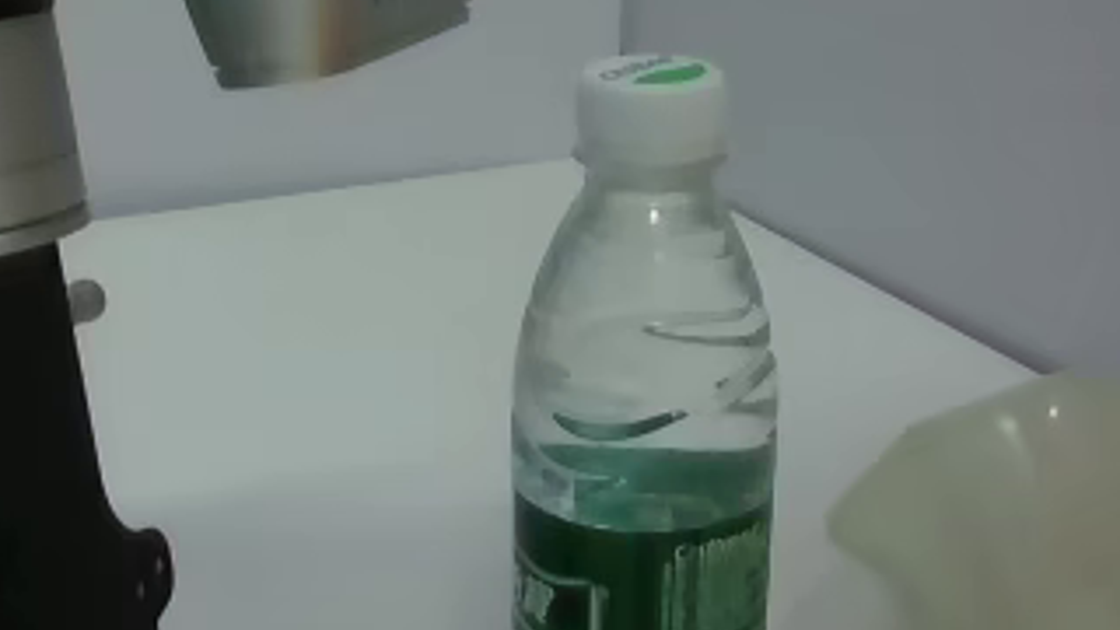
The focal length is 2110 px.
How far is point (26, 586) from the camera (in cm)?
39.3
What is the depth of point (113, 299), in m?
0.86
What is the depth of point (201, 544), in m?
0.65
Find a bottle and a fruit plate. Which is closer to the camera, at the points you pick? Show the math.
Bottle: at (642, 365), depth ≈ 45.9 cm
Fruit plate: at (1030, 523), depth ≈ 57.8 cm
Comparison: 45.9 < 57.8
Closer to the camera: bottle
